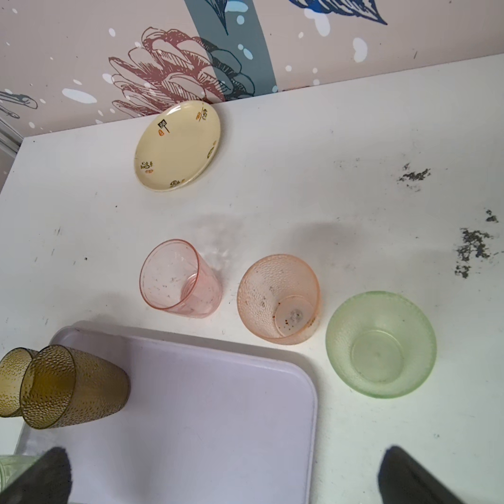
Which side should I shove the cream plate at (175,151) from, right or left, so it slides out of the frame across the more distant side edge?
left
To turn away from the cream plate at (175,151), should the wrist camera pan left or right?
right
